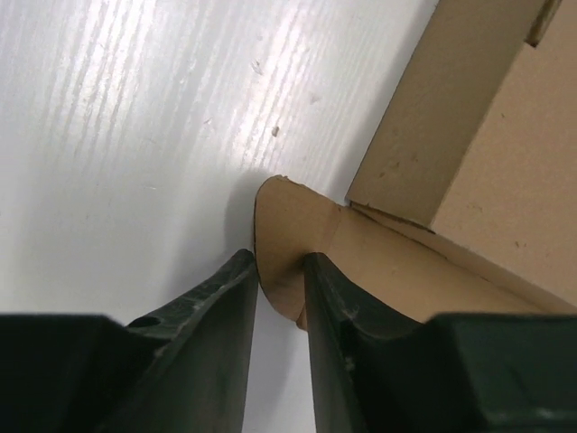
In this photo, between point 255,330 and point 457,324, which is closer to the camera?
point 457,324

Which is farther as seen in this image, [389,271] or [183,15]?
[389,271]

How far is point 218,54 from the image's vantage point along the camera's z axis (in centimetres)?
13.9

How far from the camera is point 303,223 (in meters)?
0.154

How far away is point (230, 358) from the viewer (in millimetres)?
86

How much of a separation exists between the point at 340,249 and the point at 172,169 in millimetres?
81

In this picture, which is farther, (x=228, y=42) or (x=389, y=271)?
(x=389, y=271)

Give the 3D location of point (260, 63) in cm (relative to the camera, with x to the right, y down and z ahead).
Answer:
(-1.1, -6.3, 14.4)

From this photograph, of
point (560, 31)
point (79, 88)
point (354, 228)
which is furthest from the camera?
point (354, 228)

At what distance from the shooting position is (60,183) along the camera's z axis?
134mm

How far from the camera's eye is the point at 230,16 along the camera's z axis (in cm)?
13.8

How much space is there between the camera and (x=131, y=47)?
13.1 centimetres

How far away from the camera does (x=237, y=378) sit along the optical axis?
9.6 cm

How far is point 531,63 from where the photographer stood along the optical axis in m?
0.106

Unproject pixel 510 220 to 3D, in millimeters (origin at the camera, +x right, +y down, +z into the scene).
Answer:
(73, 1, 116)

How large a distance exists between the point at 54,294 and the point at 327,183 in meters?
0.123

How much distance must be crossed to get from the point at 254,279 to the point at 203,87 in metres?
0.079

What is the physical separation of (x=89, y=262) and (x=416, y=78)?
156 millimetres

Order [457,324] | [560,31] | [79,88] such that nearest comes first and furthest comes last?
[457,324] → [560,31] → [79,88]

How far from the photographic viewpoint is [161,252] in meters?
0.149

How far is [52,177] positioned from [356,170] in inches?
4.93

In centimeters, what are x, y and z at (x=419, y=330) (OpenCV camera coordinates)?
(1.3, 1.1, 3.4)
